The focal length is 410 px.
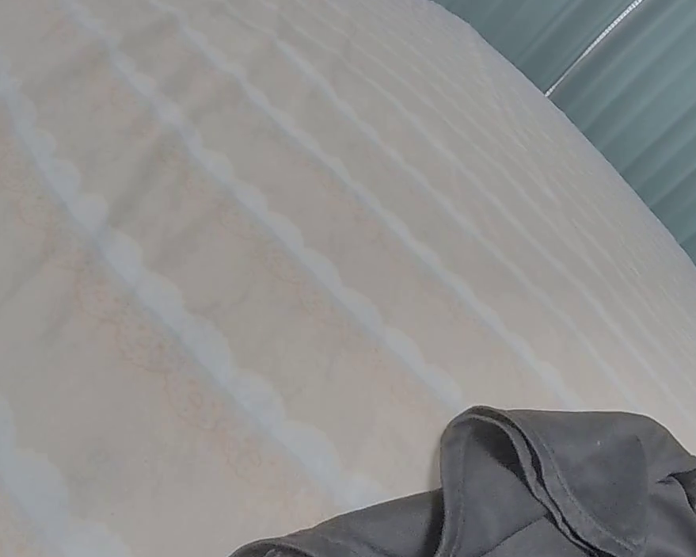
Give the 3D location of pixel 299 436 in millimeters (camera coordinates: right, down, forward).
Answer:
(-21, 59, 154)

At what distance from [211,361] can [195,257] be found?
5.2 centimetres

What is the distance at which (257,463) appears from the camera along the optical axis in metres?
0.141

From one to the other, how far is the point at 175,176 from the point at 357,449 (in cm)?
16.3

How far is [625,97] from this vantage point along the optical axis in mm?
1258

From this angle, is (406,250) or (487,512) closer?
(487,512)

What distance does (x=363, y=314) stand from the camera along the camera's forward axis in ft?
0.693

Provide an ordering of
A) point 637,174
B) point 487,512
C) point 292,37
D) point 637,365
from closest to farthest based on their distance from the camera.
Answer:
point 487,512 < point 637,365 < point 292,37 < point 637,174

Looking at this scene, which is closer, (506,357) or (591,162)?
(506,357)

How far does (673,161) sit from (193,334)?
1668 millimetres

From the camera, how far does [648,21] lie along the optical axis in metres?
1.126

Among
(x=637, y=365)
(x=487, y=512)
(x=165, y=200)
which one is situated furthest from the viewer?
(x=637, y=365)

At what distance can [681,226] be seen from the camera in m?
1.245

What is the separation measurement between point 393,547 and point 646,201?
166.5 cm

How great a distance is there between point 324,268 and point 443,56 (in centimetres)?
61.9

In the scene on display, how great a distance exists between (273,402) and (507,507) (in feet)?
0.373

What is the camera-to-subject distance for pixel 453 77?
61.5 cm

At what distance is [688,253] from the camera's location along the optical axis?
4.097 feet

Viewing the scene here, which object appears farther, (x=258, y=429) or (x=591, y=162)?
(x=591, y=162)

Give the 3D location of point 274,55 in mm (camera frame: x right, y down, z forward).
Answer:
(-71, -192, 359)

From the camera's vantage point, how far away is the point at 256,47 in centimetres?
35.3

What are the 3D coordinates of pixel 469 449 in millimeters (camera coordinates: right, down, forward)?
(53, 78, 172)

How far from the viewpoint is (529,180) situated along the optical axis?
47.7cm
